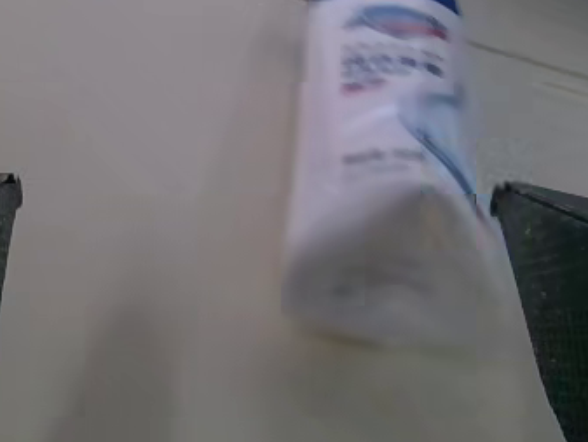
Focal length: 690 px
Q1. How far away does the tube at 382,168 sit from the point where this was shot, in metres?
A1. 0.138 meters

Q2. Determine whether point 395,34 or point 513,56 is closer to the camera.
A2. Point 395,34

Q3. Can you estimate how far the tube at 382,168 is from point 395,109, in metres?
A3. 0.023 meters

